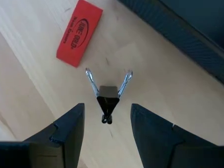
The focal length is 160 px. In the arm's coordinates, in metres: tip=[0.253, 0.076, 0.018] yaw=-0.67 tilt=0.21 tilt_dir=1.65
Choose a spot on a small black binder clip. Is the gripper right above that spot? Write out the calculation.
Small black binder clip: at (106, 99)
Spot straight below the gripper: (108, 110)
Offset right in the image ≈ -0.001 m
Offset up in the image ≈ 0.008 m
Image right, in the arm's axes = (cos(yaw), sin(yaw)) = (cos(-0.67), sin(-0.67)) = (0.784, -0.621)
Image up, in the arm's axes = (-sin(yaw), cos(yaw)) = (0.621, 0.784)
Move = offset right × image right + offset up × image up = -0.001 × (0.784, -0.621) + 0.008 × (0.621, 0.784) = (0.004, 0.007) m
Goal = tip + move = (0.253, 0.076) + (0.004, 0.007) = (0.257, 0.083) m
Distance to move = √(0.004² + 0.007²) = 0.008 m
Lined up (within 0.02 m)? 0.008 < 0.02, so yes
